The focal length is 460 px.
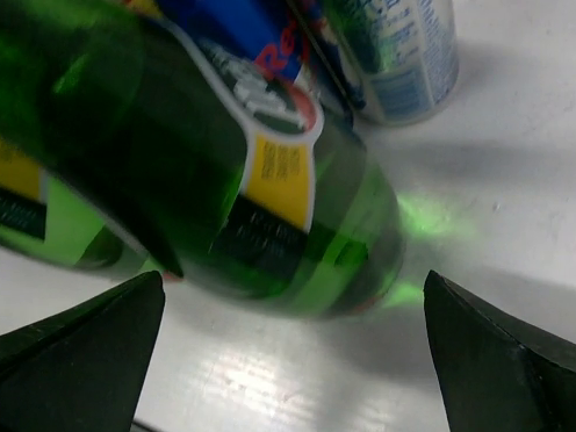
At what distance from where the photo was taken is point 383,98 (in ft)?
0.603

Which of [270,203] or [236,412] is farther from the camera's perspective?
[236,412]

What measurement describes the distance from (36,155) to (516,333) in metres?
0.095

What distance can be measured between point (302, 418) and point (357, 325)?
4.7 cm

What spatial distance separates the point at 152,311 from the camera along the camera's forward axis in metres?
0.142

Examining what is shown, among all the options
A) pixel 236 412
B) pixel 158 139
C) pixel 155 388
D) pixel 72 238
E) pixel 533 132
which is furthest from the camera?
pixel 155 388

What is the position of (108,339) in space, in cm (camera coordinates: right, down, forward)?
(-4.4, 3.0, 11.2)

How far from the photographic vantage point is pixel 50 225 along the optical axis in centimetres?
14.6

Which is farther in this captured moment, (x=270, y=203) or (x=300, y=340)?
(x=300, y=340)

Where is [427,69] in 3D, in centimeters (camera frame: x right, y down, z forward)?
(5.3, -5.6, 17.2)

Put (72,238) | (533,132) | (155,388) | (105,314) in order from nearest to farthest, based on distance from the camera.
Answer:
1. (105,314)
2. (72,238)
3. (533,132)
4. (155,388)

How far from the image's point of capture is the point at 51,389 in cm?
8.7

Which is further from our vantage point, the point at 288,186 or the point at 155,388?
the point at 155,388

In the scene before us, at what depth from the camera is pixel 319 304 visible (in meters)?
0.132

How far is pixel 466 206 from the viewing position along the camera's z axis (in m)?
0.188

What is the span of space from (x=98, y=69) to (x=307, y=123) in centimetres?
4.7

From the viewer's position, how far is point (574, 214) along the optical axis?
0.170 m

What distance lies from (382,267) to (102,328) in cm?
9.0

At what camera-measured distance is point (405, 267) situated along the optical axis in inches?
7.57

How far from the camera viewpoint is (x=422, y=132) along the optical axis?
0.205m

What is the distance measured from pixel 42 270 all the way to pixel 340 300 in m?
0.223

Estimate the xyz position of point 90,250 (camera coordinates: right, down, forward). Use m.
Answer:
(-0.068, 0.012, 0.159)

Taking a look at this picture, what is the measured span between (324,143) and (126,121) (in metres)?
0.048
